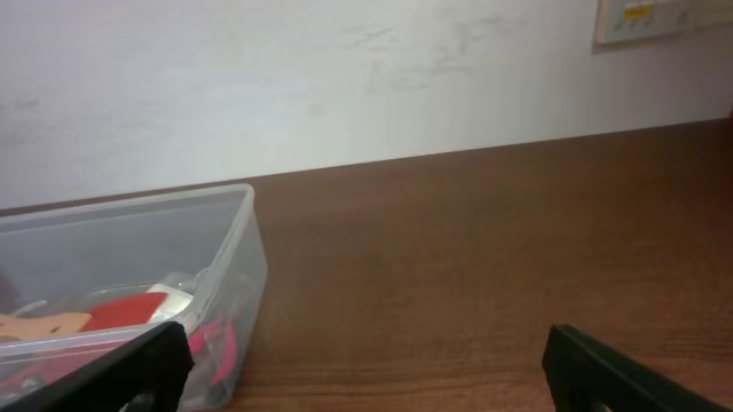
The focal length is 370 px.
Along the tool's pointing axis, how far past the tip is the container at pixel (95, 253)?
0.260 meters
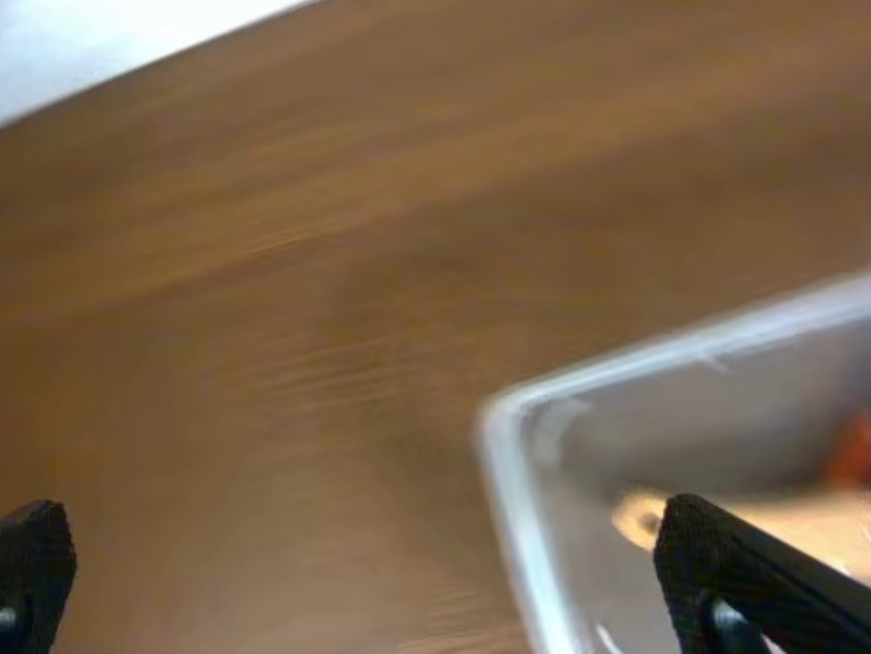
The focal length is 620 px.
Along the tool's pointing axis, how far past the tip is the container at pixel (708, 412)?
0.199 meters
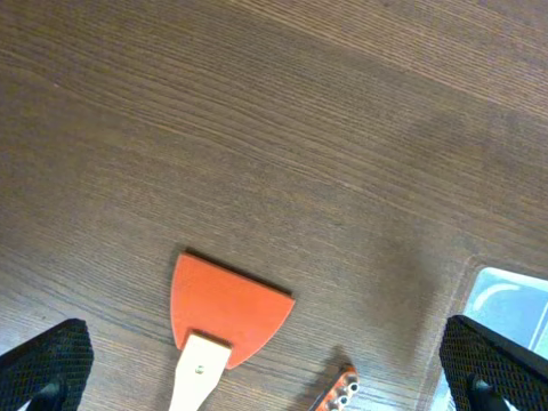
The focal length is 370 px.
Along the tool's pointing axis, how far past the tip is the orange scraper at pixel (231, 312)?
0.155 meters
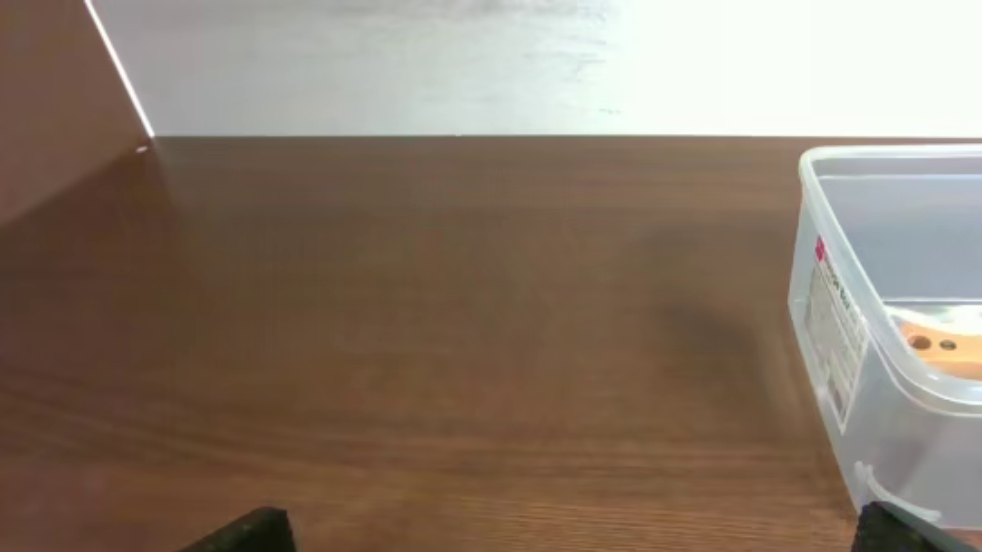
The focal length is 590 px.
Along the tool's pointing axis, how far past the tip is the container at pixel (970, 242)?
0.258 meters
